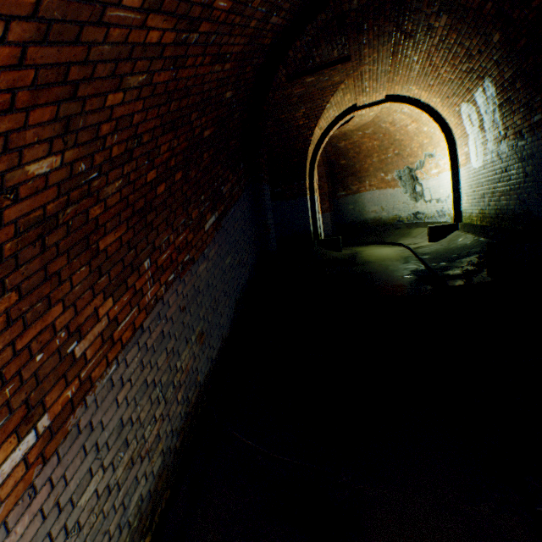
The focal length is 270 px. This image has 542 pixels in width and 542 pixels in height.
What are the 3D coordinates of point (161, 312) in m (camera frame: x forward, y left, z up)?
(2.70, 1.09, -0.42)

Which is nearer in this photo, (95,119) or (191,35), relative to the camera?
(95,119)

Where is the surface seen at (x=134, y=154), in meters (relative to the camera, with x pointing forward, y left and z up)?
(2.14, 1.08, 0.92)

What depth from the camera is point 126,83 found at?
1.71 m

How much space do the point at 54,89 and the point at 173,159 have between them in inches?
57.8

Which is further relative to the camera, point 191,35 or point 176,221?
point 176,221

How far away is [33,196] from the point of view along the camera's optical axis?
146 cm

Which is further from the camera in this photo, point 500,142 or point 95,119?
point 500,142

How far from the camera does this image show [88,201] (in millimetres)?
1843

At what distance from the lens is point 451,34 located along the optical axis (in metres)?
4.96

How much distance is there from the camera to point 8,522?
1516 millimetres

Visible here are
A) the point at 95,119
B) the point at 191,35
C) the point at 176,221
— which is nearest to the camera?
the point at 95,119

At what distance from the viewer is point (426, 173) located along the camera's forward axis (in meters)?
10.3

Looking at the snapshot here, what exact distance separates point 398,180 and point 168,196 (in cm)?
1155

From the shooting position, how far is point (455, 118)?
727 centimetres

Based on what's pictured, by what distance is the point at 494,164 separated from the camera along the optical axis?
5797 mm

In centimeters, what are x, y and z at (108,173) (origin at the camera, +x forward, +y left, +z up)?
(194, 116, 70)

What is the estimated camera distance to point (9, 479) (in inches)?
60.1

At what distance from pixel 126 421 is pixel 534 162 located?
6.62 meters

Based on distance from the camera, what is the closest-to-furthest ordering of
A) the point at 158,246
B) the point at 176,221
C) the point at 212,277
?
the point at 158,246 < the point at 176,221 < the point at 212,277

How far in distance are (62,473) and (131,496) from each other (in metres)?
0.75

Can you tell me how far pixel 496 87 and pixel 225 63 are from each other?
5.30 metres

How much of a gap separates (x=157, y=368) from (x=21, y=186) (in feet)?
6.10
